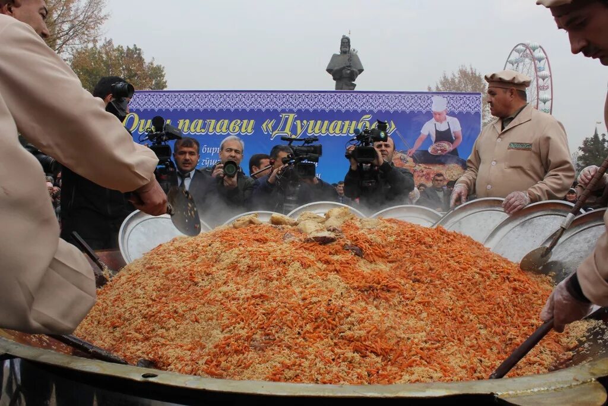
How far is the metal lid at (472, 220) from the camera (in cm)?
267.2
